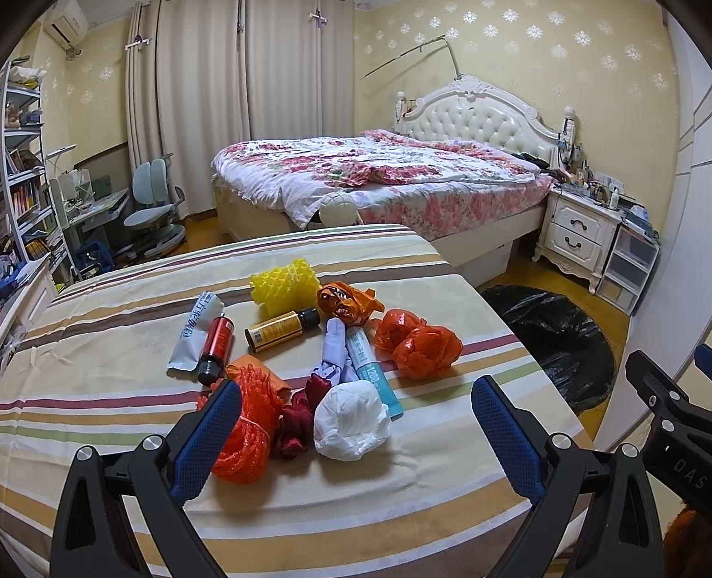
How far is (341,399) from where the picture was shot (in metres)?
0.16

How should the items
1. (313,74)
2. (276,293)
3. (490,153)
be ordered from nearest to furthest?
(276,293) < (490,153) < (313,74)

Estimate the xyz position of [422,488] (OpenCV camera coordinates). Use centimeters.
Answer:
(4.2, 12.5, 14.3)

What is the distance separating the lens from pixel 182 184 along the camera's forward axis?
2.26 meters

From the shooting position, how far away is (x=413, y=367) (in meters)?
0.20

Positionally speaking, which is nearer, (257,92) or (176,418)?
(176,418)

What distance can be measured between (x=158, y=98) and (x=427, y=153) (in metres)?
2.40

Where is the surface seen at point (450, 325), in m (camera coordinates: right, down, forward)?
(0.096, 0.036, 0.278)

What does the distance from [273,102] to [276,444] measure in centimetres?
309.3

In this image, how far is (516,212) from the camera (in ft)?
4.27

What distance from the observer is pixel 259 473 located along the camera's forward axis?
0.14 meters

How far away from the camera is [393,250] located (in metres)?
0.42

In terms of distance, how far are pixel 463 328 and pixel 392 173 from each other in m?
0.74

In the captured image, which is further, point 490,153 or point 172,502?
point 490,153

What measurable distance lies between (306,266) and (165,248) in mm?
2210

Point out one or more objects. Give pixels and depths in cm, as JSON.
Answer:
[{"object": "dark red fabric scrap", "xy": [298, 423], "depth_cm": 16.1}]

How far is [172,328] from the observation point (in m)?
0.27

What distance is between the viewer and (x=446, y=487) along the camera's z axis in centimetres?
14.2
